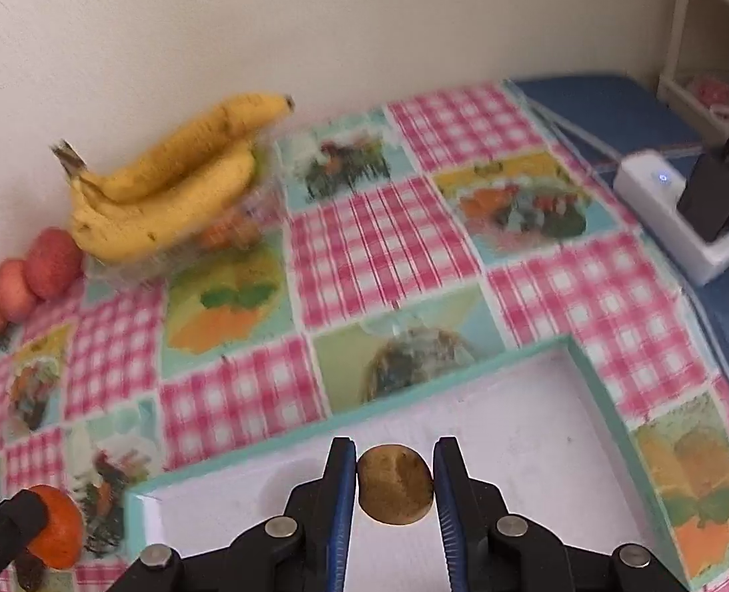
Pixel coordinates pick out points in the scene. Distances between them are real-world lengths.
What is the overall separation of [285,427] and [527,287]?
178 mm

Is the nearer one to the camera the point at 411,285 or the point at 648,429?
the point at 648,429

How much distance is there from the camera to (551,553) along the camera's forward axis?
5.7 centimetres

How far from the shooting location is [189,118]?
0.370m

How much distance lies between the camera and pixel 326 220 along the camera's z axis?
331 mm

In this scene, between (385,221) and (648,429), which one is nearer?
(648,429)

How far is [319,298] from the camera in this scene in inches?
11.05

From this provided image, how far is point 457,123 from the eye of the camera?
0.371 m

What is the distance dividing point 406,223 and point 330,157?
0.421 feet

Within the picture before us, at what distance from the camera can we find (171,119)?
0.365m

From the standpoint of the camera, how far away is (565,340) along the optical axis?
20.7 cm

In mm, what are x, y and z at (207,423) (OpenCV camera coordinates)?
(-108, 83, 254)

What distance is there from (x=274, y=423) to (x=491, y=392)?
0.134 meters

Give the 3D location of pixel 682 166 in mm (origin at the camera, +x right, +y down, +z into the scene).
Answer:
(301, -138, 293)

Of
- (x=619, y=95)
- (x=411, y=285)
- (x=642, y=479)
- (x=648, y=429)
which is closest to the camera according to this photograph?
(x=642, y=479)

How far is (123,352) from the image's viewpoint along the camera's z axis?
0.302m

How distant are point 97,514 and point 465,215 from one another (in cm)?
36.7

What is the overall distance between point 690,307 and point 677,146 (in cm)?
21.4

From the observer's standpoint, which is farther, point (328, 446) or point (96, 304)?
point (96, 304)

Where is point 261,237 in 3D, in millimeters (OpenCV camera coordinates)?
(-86, -50, 331)

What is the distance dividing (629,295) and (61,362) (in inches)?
19.24

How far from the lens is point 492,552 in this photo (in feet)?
0.213

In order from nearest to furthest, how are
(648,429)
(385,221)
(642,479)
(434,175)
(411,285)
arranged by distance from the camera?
(642,479) → (648,429) → (411,285) → (385,221) → (434,175)
